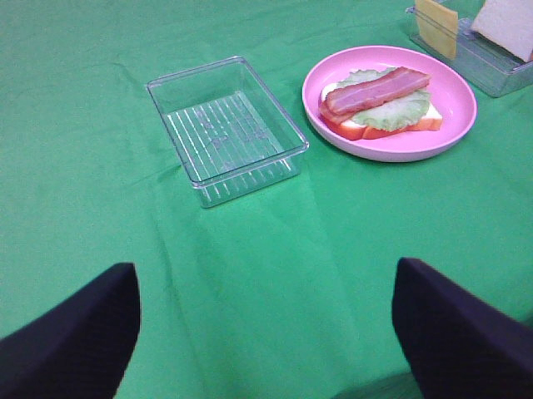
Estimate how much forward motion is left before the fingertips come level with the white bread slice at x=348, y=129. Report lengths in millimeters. 380 mm or so.
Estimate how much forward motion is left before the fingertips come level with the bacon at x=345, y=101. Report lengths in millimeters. 402 mm or so.
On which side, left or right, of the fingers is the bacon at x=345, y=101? Right, no doubt.
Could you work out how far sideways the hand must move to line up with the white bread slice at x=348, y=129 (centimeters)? I'd say 10.6 cm right.
